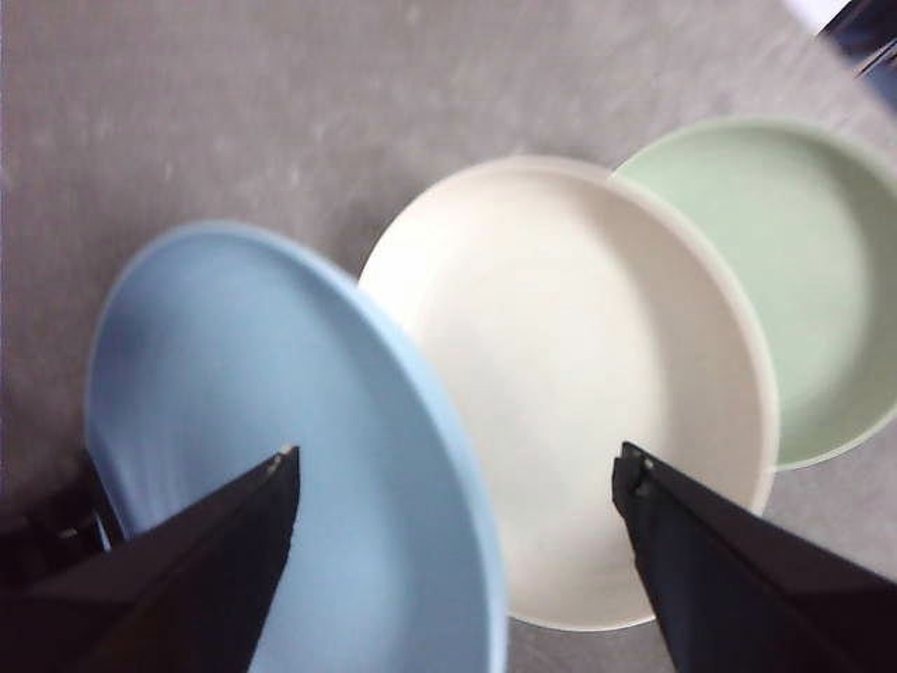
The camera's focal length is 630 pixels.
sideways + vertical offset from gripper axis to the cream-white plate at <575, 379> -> Right 5.2 cm, down 4.5 cm
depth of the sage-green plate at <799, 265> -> Roughly 36.2 cm
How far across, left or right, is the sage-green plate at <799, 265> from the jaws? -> Right 19.3 cm
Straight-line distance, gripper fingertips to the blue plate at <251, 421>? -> Roughly 12.0 cm
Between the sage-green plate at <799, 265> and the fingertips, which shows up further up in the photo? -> The sage-green plate at <799, 265>
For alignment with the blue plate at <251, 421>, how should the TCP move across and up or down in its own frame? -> Left 7.4 cm, down 3.6 cm
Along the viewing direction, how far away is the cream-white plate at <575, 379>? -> Roughly 28.4 cm
